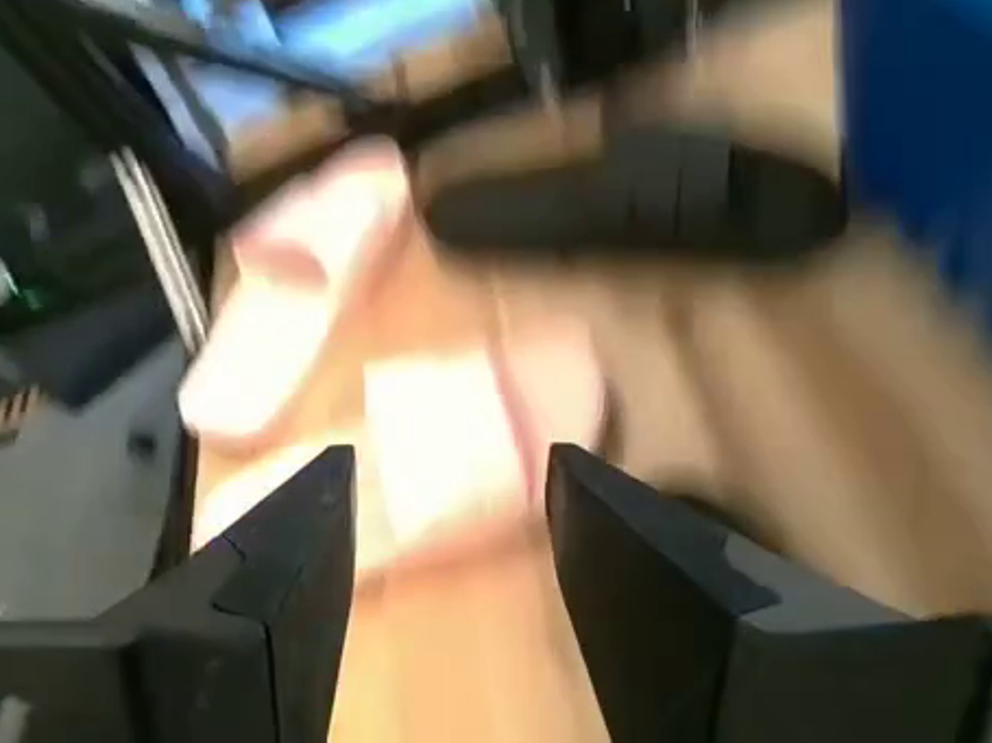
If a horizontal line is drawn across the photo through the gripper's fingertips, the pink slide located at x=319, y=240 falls above it.
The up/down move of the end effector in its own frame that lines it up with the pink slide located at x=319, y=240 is 4.5cm down.
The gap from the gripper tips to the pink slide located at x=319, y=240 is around 40.2cm.
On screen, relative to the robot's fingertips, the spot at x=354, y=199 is higher.
